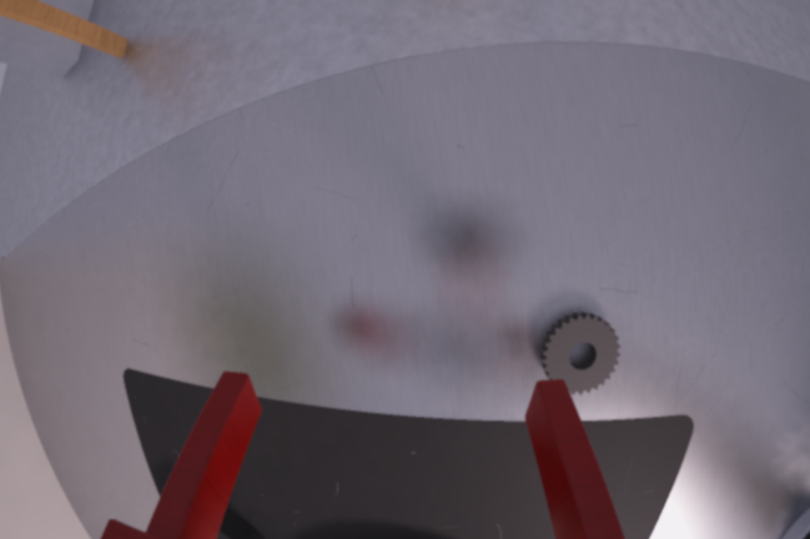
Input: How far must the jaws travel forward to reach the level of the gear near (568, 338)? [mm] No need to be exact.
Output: 37 mm.
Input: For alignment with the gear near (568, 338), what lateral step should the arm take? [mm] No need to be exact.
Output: 81 mm right.
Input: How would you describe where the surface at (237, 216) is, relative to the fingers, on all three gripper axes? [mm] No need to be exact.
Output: 90 mm left, then 42 mm up, then 91 mm forward.
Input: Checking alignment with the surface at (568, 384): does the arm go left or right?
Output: Right.
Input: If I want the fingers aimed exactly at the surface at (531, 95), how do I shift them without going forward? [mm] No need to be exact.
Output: 65 mm right, then 103 mm up.
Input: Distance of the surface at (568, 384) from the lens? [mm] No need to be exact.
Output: 160 mm.
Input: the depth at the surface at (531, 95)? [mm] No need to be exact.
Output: 147 mm.
